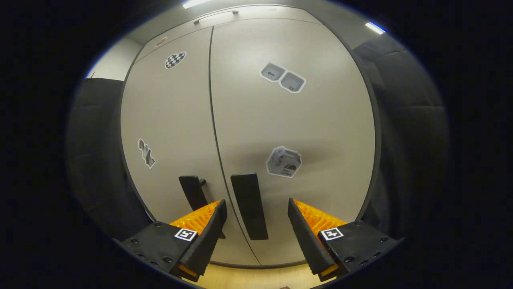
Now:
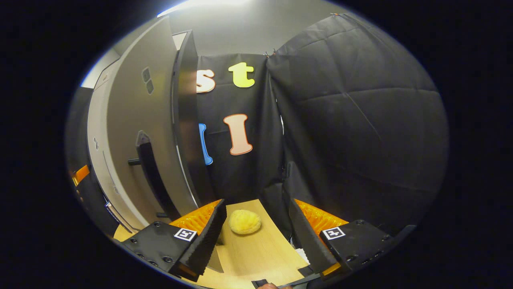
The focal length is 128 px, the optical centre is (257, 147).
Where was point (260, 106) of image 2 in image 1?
hidden
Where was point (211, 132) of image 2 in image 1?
hidden
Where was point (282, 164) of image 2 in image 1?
hidden
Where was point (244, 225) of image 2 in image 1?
hidden
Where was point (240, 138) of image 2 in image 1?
hidden
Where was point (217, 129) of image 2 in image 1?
hidden
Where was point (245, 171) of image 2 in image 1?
hidden
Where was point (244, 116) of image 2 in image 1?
hidden
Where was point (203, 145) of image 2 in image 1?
hidden
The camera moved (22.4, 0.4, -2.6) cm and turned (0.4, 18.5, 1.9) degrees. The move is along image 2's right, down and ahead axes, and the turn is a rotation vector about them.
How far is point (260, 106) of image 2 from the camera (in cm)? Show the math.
Match in image 1: hidden, so can't triangulate
Depth ≈ 96.8 cm
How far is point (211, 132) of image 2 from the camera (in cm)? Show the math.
Match in image 1: hidden, so can't triangulate
Depth ≈ 82.0 cm
